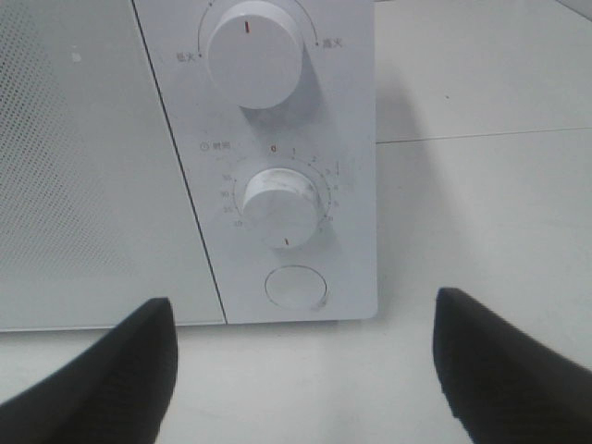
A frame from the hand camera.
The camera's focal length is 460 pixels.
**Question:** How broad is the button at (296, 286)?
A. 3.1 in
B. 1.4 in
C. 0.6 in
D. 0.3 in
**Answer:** B. 1.4 in

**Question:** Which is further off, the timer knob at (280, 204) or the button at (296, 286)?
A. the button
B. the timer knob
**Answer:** A. the button

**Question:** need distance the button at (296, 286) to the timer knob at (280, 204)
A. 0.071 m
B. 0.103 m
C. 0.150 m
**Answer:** A. 0.071 m

